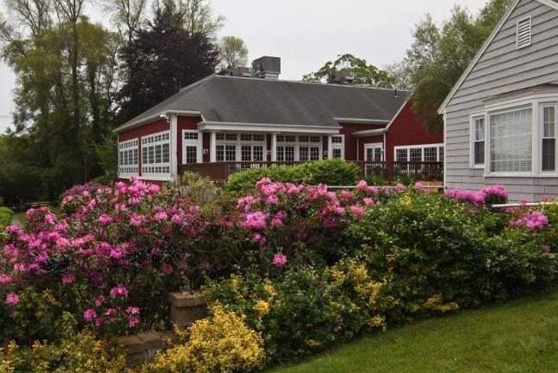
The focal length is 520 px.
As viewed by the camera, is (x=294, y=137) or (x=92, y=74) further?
(x=92, y=74)

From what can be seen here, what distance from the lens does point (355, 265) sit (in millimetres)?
5210

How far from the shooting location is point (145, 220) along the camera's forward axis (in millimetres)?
4984

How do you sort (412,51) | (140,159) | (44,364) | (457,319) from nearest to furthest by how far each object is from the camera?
(44,364)
(457,319)
(412,51)
(140,159)

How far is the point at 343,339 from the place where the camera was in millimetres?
4640

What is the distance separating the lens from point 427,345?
4.29 m

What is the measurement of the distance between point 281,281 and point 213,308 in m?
0.80

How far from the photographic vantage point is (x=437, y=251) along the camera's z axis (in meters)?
5.22

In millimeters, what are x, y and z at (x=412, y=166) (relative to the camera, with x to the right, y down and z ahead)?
(5287, -780, 20933)

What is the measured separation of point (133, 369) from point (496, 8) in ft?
68.5

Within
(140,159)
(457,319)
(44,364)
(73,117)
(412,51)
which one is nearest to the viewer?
(44,364)

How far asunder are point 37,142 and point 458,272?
124ft

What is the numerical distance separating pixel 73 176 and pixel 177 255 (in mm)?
34510

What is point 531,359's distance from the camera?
3775 millimetres

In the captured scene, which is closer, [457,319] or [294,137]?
[457,319]

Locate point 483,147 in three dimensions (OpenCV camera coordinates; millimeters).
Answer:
(4867, -920, 12552)

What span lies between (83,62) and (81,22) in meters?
2.83

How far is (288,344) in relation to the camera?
444cm

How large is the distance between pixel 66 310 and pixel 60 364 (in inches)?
23.3

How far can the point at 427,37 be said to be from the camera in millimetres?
21988

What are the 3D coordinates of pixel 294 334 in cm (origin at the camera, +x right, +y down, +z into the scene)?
(13, 124, 441)

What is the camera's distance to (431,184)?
64.4 ft

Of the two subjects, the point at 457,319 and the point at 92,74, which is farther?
the point at 92,74
